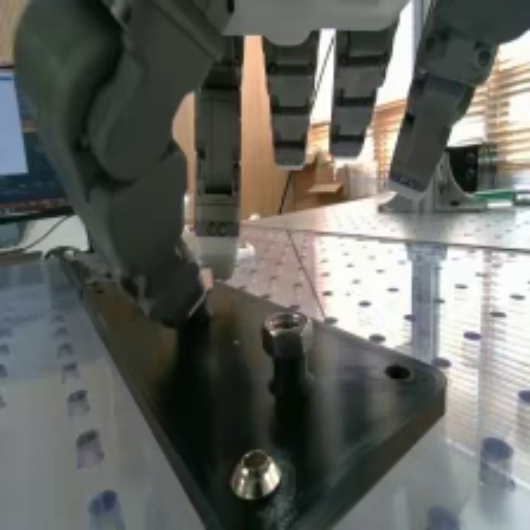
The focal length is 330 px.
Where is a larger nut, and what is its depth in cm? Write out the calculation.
Pixel: (285, 334)
Opposite edges: (263, 335), (313, 335)
Apparent span = 313 − 263 = 50 px
Real span ≈ 1.3 cm
Depth = focal length × real span / apparent span = 330 × 1.3 / 50 = 8.6 cm
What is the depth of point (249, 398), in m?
0.088
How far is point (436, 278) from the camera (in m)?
0.185
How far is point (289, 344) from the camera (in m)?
0.084
